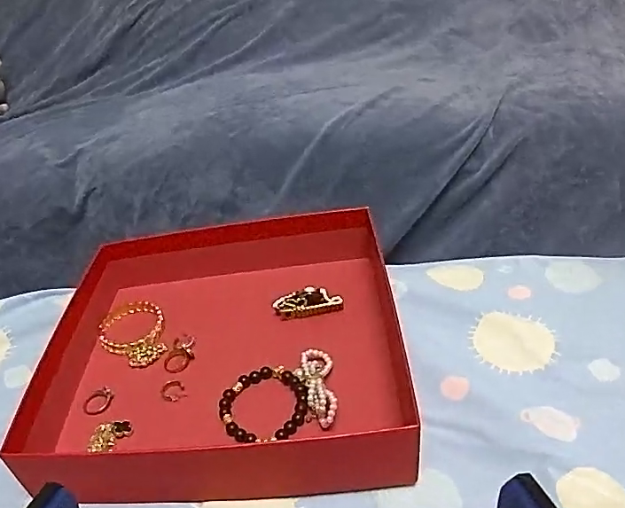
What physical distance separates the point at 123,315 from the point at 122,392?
3.72 inches

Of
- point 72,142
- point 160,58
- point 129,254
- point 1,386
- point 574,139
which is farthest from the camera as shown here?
point 160,58

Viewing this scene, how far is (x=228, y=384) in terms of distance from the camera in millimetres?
366

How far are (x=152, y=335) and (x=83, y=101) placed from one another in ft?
3.023

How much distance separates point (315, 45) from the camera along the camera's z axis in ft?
3.671

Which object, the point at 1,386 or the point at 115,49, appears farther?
the point at 115,49

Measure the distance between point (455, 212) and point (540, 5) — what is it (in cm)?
64.7

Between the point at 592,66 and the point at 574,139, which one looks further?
the point at 592,66

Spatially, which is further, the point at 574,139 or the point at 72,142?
the point at 72,142

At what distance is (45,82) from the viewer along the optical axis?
1.239 metres

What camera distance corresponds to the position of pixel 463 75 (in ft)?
3.114

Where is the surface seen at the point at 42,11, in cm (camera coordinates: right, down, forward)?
(-73.4, -70.4, 129.1)

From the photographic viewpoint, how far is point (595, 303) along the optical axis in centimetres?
39.9

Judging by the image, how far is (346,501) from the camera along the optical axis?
10.95 inches

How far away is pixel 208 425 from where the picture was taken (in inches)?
13.18

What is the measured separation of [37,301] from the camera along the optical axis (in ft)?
1.579

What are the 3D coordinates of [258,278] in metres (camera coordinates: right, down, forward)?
(-0.047, 0.021, 0.471)

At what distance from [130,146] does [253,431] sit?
2.253 ft

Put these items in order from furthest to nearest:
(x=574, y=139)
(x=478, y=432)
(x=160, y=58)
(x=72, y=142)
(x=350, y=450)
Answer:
(x=160, y=58) > (x=72, y=142) > (x=574, y=139) > (x=478, y=432) > (x=350, y=450)

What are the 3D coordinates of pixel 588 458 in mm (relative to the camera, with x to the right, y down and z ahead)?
(165, 115, 277)

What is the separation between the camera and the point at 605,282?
1.379 feet

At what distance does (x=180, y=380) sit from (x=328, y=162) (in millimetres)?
546

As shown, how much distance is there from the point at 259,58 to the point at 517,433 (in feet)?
3.303
